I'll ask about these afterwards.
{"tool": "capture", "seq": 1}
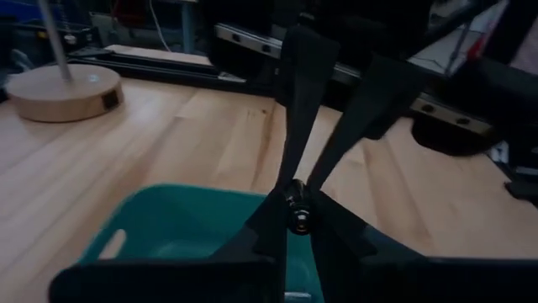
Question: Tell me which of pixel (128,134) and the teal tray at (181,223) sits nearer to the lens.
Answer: The teal tray at (181,223) is in front.

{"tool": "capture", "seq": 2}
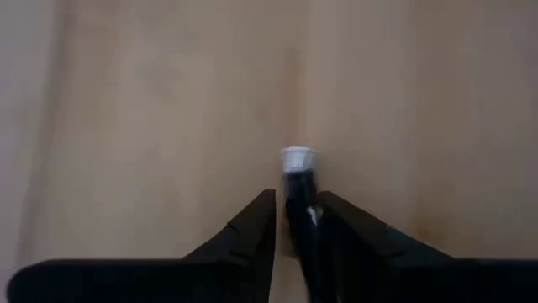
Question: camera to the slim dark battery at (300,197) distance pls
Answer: It's 10.8 cm away.

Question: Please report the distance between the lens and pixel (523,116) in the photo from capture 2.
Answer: Estimated at 11.0 cm.

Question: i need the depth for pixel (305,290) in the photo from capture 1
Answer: 20.7 cm or so.

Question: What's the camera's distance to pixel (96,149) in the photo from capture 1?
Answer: Close to 32.6 cm.

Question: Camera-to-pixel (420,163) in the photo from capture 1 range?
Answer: 37.4 cm.

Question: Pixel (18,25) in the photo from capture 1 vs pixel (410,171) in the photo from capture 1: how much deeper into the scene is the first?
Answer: Something like 149.8 cm.

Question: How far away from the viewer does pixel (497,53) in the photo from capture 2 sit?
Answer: 11.4 cm.

